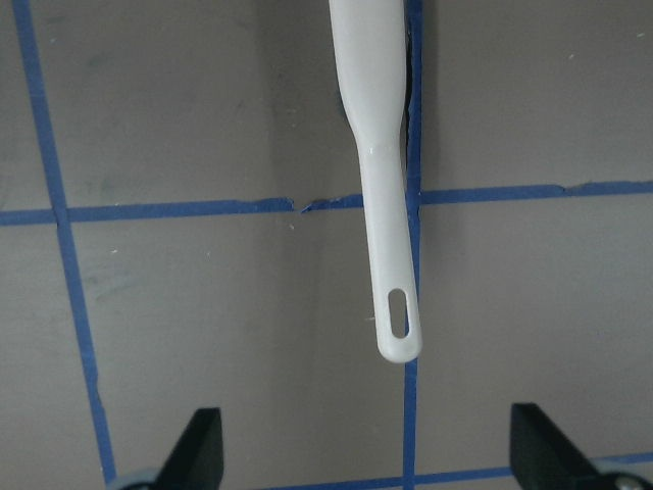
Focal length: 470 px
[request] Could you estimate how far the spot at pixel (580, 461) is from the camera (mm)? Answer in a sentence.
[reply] The distance from the camera to the spot at pixel (580, 461) is 112 millimeters.
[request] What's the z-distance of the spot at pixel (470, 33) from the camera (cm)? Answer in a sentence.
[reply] The estimated depth of the spot at pixel (470, 33) from the camera is 30 centimeters.
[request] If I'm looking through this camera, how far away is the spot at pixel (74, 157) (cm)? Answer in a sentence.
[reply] Seen from the camera, the spot at pixel (74, 157) lies at a depth of 31 centimeters.
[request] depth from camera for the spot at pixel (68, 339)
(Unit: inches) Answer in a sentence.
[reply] Relative to the camera, the spot at pixel (68, 339) sits at a depth of 13 inches.
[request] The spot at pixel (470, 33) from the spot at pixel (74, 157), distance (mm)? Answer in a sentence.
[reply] The real-world distance between the spot at pixel (470, 33) and the spot at pixel (74, 157) is approximately 269 millimeters.
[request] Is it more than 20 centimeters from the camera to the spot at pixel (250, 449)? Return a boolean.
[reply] true
